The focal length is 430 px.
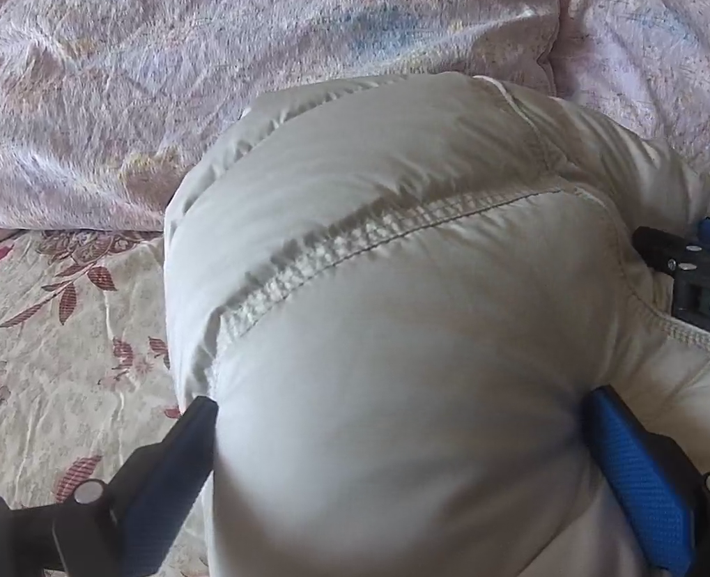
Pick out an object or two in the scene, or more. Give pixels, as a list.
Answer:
- floral bedspread (24,355)

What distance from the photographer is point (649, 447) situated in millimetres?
73

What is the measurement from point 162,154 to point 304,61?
0.403ft

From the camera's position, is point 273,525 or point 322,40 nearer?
point 273,525

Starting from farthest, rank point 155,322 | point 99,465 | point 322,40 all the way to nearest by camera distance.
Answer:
point 322,40 > point 155,322 > point 99,465

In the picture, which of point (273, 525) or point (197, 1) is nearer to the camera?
point (273, 525)

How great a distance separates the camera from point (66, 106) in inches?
11.20

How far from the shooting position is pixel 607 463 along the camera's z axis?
87mm

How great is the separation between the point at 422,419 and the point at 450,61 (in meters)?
0.260

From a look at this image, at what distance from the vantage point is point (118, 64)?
0.938 ft

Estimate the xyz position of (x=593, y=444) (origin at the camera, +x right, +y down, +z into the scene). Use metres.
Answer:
(0.062, 0.042, 0.095)

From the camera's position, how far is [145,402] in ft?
0.654

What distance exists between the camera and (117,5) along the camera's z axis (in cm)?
26.5

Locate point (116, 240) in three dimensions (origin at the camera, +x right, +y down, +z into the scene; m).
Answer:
(-0.199, -0.039, 0.315)

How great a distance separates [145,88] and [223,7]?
8.8 centimetres

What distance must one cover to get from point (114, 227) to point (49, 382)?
15.0 centimetres

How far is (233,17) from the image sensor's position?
0.274 meters

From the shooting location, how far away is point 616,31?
0.903 feet
